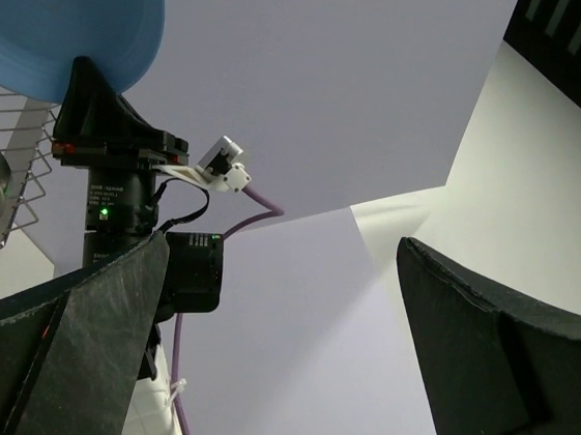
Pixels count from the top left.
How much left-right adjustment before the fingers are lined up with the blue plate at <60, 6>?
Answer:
19.3 centimetres left
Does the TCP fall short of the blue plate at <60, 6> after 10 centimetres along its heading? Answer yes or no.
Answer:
Yes
